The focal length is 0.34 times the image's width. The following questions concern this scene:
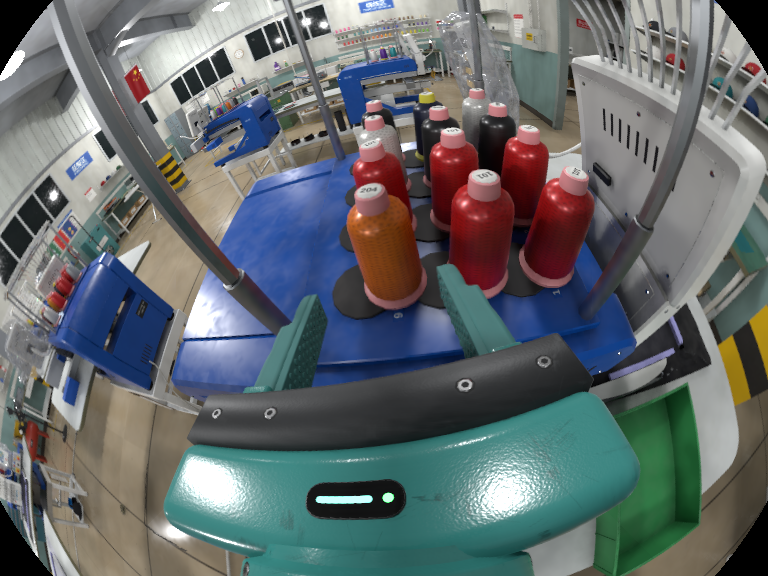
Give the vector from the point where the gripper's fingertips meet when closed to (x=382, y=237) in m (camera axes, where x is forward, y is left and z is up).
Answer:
(0.037, -0.001, 0.041)

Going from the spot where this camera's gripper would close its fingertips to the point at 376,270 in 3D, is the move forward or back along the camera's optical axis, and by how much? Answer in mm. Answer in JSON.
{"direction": "forward", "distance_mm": 65}

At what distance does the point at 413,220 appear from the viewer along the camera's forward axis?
1.035 feet

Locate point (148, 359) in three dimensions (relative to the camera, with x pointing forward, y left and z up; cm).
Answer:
(92.2, 118.3, -35.9)

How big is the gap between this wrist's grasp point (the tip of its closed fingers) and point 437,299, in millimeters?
115

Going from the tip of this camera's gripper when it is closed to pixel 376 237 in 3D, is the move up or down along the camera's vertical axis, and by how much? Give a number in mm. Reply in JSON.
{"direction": "up", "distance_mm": 41}

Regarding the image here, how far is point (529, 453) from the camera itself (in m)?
0.04

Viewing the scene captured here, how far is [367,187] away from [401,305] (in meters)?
0.12

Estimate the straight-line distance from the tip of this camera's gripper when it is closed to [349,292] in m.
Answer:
0.13

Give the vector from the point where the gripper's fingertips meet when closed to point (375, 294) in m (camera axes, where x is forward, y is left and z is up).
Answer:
(0.098, 0.005, -0.002)

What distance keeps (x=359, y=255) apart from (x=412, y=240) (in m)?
0.04

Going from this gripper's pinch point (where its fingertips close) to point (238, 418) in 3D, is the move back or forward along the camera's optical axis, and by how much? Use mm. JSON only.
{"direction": "back", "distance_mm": 93}

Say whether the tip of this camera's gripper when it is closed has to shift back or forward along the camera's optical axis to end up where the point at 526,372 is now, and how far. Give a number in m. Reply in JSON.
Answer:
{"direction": "back", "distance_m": 0.099}

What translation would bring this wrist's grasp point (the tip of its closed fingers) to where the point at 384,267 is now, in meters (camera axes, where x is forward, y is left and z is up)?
(0.060, -0.003, 0.021)

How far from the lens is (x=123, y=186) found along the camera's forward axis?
4353 mm

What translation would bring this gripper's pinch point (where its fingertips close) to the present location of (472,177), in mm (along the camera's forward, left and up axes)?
(18, -66, 83)

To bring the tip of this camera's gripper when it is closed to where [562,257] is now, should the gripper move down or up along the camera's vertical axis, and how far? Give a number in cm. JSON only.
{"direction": "up", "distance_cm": 3.2}

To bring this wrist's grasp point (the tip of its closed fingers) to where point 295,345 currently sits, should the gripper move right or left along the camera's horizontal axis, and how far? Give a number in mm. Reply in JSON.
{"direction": "left", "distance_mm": 36}

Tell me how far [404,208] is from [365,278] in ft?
0.25

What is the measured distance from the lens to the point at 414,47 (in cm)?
157.6
